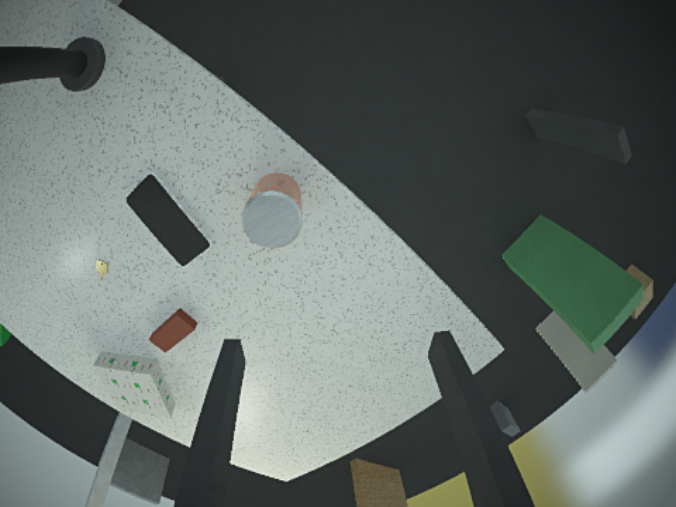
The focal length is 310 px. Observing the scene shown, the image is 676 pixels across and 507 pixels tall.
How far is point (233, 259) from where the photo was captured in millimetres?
495

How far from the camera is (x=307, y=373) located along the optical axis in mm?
638

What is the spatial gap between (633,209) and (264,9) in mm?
2880

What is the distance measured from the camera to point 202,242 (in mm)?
465

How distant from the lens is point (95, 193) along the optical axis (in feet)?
1.327

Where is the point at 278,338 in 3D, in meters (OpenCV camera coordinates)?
(-0.116, 0.166, 0.582)

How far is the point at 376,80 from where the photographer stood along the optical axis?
47.26 inches

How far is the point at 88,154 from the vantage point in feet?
1.224

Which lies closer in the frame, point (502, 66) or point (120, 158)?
point (120, 158)

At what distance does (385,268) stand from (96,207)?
20.50 inches

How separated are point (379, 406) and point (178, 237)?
2.035ft

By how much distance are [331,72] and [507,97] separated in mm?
895

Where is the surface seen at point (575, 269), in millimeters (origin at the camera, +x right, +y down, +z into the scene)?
(1182, 79, 1233)

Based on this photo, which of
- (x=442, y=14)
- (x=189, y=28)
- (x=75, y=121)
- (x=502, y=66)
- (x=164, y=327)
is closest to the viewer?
(x=75, y=121)

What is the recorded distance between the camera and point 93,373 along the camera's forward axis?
588 millimetres

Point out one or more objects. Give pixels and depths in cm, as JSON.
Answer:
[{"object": "can", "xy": [273, 211], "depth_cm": 35.4}, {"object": "box", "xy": [135, 383], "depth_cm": 54.4}, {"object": "block", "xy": [173, 330], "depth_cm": 52.0}, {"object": "key", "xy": [102, 268], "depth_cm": 46.3}, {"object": "phone", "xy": [168, 220], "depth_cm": 44.0}]

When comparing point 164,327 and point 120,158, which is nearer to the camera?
point 120,158

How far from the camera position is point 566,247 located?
1340 mm
